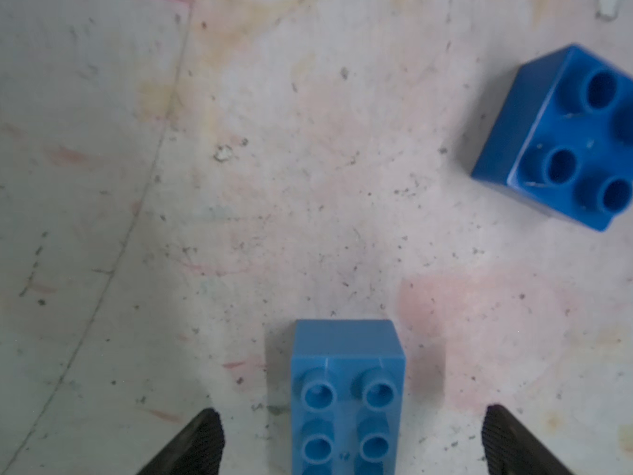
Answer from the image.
What is the current distance between the fingertips and the light blue oblong brick located at (347, 436)? No need to be exact. Write numbers in words.
Answer: four millimetres
Approach-axis distance from fingertips to the dark blue square brick located at (577, 137), please. No need to be exact. Write numbers in words.
Answer: sixteen millimetres
Can you confirm the dark blue square brick located at (577, 137) lies to the right of the end effector?
Answer: yep
In the wrist camera image, does the gripper need to move up or down to point straight at the dark blue square brick located at (577, 137)?
Answer: up
